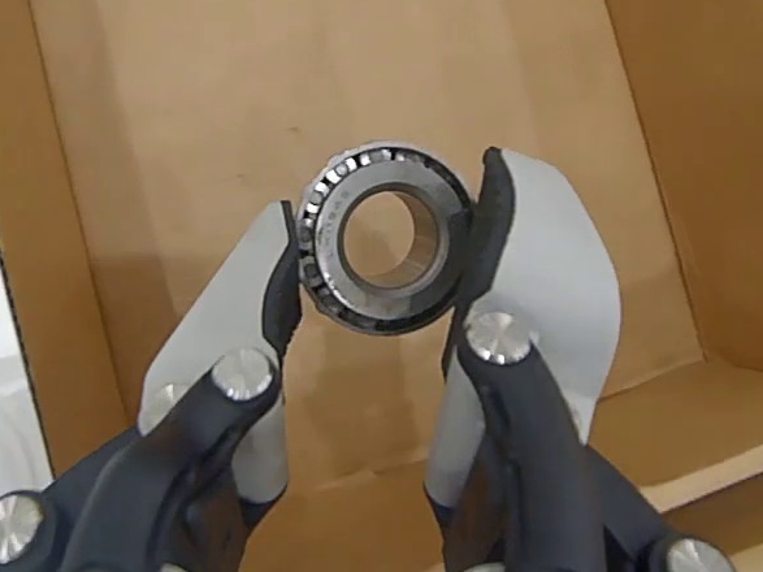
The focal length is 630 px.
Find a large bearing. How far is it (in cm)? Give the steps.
Pixel: (397, 299)
Edges: (362, 330), (399, 144)
Apparent size = √((399 - 362)² + (330 - 144)²) = 190 px
Real size ≈ 3.9 cm
Depth = focal length × real size / apparent size = 630 × 3.9 / 190 = 12.9 cm
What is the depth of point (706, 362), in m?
0.217
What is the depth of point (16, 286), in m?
0.142
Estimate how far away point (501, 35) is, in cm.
22.1
